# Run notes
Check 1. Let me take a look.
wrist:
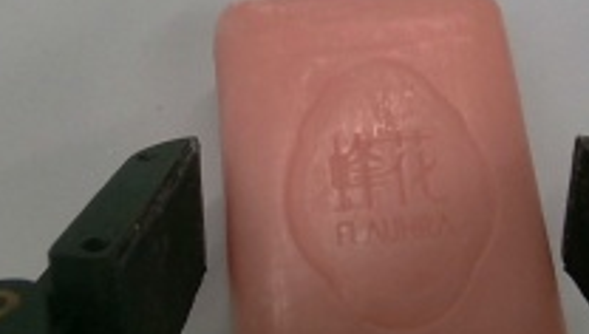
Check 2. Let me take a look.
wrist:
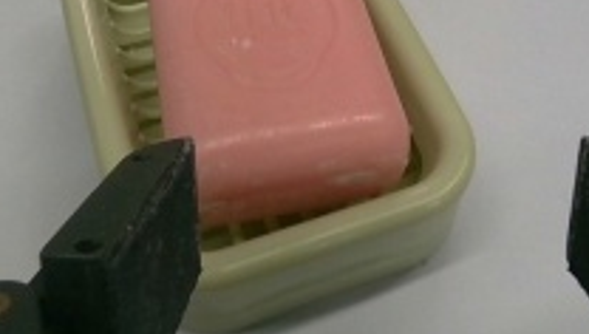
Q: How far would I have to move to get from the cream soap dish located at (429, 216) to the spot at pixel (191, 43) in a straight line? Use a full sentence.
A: As the crow flies, the cream soap dish located at (429, 216) to the spot at pixel (191, 43) is 66 millimetres.
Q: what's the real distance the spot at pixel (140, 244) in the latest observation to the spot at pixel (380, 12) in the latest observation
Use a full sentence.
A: Going straight from the spot at pixel (140, 244) in the latest observation to the spot at pixel (380, 12) in the latest observation covers 108 millimetres.
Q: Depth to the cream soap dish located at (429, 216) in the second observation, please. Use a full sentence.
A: The camera depth at the cream soap dish located at (429, 216) in the second observation is 136 millimetres.
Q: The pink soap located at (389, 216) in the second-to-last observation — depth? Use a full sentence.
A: The depth of the pink soap located at (389, 216) in the second-to-last observation is 96 millimetres.
